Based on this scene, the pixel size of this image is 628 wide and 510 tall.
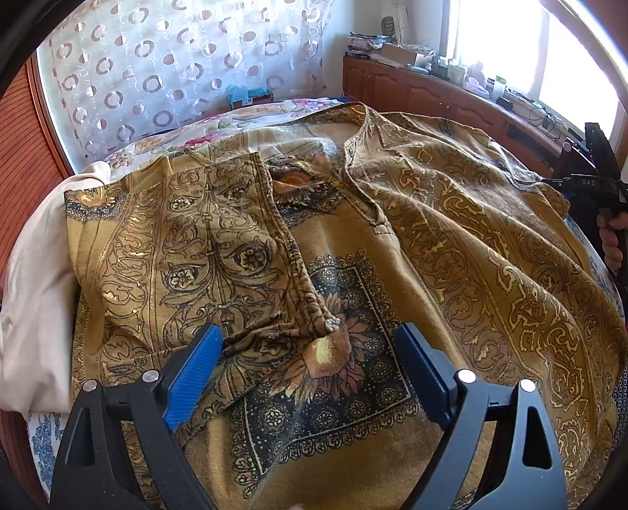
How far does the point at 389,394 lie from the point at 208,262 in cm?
11.7

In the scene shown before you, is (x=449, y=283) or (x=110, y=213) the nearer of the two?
(x=449, y=283)

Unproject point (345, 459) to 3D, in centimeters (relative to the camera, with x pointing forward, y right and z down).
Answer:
(7.5, 1.5, 8.0)

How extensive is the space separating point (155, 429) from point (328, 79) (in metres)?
2.174

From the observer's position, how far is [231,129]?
2.811ft

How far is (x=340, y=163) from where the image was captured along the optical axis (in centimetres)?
18.3

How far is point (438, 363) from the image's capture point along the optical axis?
0.237 feet

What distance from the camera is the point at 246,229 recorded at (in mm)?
143

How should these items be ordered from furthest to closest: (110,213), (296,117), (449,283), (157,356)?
1. (296,117)
2. (110,213)
3. (449,283)
4. (157,356)

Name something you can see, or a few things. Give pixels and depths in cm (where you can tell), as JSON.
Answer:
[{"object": "gold shirt", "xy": [451, 235], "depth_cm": 13.3}, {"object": "cream cloth", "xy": [35, 294]}]

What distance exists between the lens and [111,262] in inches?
4.35

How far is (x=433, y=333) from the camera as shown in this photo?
10.2 cm

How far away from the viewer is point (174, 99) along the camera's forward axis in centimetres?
121.4

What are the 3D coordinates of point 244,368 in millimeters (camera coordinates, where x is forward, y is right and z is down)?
(87, -25, 41)

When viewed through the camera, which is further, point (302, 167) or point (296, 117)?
point (296, 117)

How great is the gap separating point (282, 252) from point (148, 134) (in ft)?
6.172

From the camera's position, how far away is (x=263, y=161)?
0.187 m
